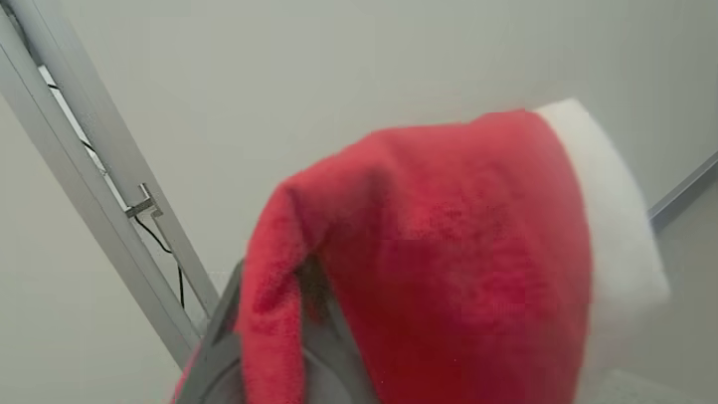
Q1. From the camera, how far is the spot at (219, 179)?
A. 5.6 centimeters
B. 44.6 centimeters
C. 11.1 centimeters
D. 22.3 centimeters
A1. B.

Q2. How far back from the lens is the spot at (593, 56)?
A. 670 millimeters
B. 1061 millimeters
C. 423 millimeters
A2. A.

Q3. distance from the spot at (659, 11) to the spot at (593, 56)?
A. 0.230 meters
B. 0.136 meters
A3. B.

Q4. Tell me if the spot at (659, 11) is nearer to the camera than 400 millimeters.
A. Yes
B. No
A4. B.

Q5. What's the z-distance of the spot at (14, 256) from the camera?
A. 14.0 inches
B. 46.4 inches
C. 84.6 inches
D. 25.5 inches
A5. A.

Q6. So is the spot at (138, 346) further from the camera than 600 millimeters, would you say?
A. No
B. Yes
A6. A.

